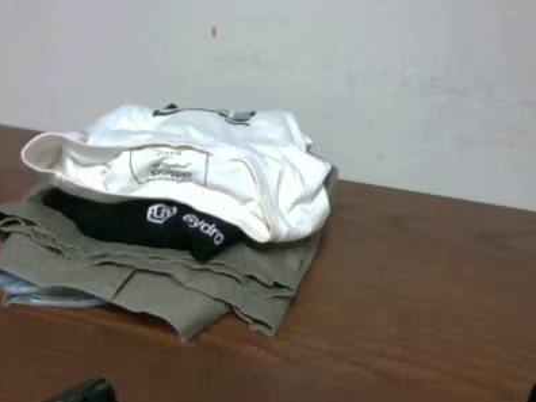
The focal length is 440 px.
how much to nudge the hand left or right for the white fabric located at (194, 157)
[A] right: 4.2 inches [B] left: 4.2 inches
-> B
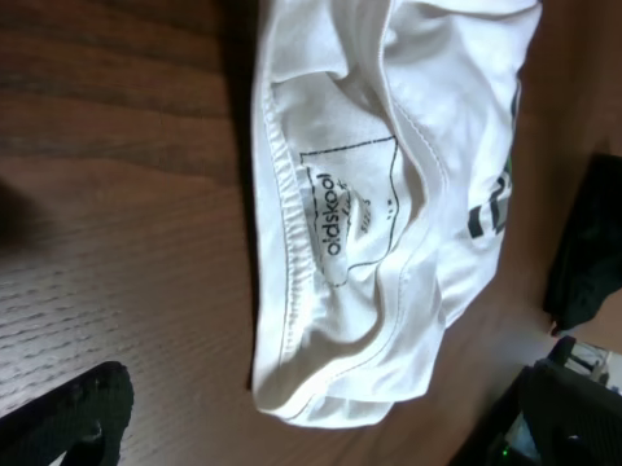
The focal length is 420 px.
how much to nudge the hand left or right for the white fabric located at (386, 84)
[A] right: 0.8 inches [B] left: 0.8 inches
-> A
